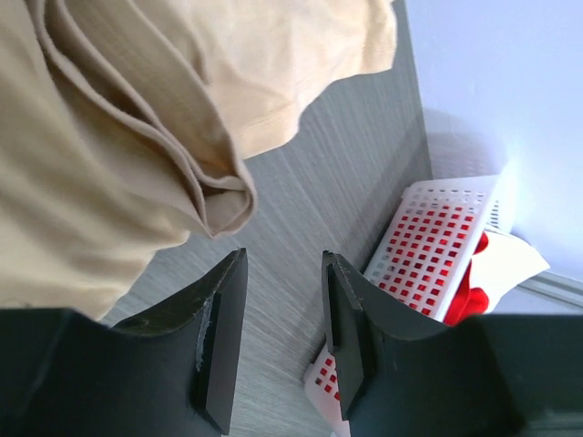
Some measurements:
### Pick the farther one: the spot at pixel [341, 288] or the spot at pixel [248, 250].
Depth comparison of the spot at pixel [341, 288] and the spot at pixel [248, 250]: the farther is the spot at pixel [248, 250].

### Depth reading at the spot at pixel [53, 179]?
The spot at pixel [53, 179] has a depth from the camera of 0.140 m.

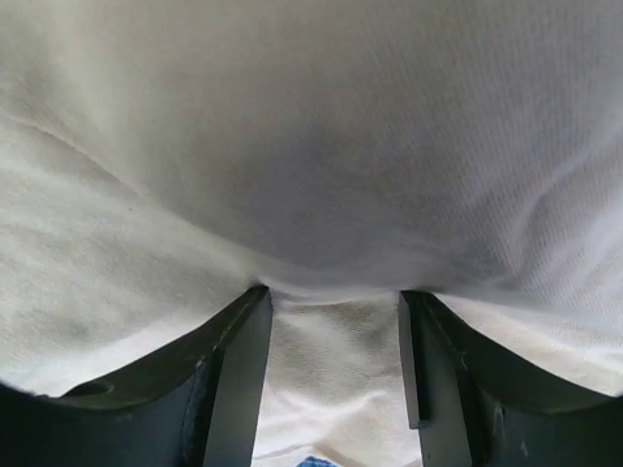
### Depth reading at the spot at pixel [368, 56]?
The spot at pixel [368, 56] has a depth from the camera of 0.110 m.

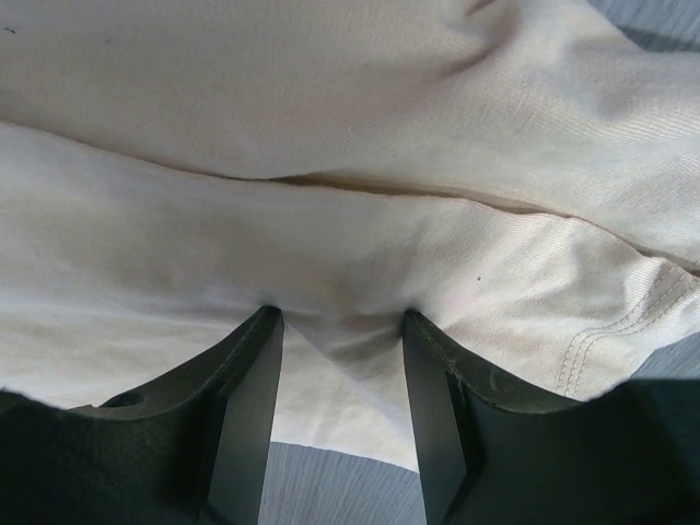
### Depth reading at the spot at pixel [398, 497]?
The spot at pixel [398, 497] has a depth from the camera of 0.250 m.

